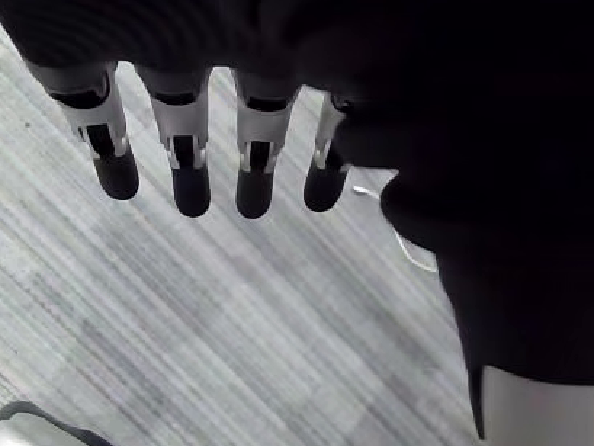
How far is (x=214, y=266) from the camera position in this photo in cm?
63.1

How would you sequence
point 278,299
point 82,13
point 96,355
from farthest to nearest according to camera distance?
point 278,299
point 96,355
point 82,13

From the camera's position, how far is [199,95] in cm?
13.5

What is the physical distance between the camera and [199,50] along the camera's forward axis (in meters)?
0.07

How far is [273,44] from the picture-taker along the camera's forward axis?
6.4 centimetres

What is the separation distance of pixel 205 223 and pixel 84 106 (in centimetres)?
53.9

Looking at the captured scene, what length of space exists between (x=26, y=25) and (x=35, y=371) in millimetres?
541

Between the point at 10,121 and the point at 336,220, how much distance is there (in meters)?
0.49

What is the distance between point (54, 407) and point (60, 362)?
0.173 ft

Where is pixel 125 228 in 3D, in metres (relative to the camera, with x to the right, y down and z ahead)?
(-0.235, 0.008, 0.590)

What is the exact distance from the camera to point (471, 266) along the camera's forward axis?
0.06 m

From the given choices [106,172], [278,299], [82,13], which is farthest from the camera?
[278,299]

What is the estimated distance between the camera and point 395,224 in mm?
66

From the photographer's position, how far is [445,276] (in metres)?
0.07

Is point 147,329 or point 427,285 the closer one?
point 147,329

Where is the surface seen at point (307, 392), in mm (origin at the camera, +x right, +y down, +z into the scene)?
(15, 254, 632)

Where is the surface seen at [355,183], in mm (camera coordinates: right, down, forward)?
(101, -67, 788)

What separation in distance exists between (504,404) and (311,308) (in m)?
0.61

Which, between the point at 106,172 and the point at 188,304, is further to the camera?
the point at 188,304

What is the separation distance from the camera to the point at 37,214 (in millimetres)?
547

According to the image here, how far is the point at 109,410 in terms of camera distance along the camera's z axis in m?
0.51

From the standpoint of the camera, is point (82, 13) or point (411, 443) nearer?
point (82, 13)

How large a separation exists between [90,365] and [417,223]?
564 millimetres
